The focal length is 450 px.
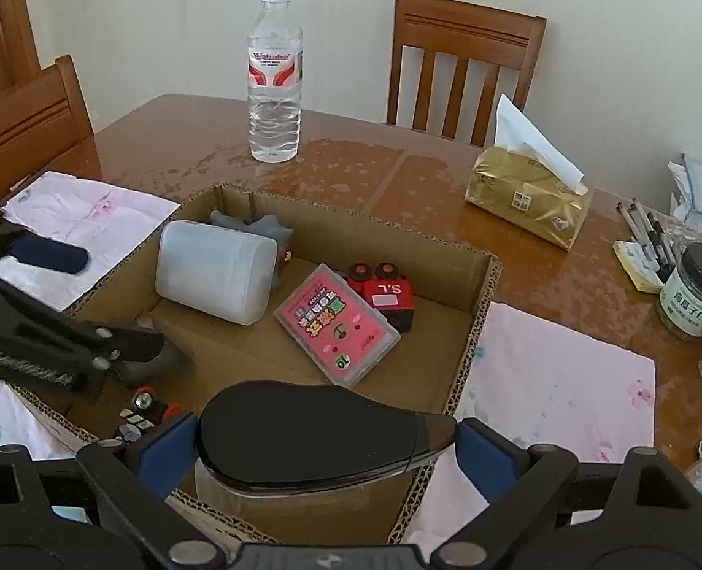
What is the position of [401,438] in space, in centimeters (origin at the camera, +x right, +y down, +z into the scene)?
(1.5, 4.4, 12.6)

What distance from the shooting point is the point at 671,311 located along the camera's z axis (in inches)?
14.70

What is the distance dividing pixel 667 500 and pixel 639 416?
30.3 cm

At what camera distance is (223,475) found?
111mm

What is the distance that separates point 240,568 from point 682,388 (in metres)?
0.43

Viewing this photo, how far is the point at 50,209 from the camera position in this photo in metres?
0.46

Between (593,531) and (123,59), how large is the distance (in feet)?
6.14

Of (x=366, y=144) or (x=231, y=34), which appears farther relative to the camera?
(x=231, y=34)

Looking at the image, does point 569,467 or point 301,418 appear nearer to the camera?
point 569,467

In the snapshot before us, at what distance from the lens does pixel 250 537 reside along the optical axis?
0.17 m

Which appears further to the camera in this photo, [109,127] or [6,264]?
[109,127]

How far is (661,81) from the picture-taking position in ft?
2.94

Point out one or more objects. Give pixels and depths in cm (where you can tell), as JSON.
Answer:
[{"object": "gold tissue pack", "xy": [529, 201], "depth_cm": 45.1}, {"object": "red toy car", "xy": [385, 293], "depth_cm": 33.3}, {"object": "black lid", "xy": [320, 434], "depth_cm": 12.4}, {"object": "water bottle", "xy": [275, 78]}, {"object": "brown wooden tabletop", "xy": [357, 170], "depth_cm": 54.1}]

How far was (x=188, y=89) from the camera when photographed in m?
1.44

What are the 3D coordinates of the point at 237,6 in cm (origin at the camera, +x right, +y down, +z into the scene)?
(-33.3, -86.1, 118.3)

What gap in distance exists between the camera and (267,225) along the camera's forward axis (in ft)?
1.15

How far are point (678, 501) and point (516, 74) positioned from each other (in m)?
1.18

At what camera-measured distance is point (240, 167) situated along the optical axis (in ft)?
1.77
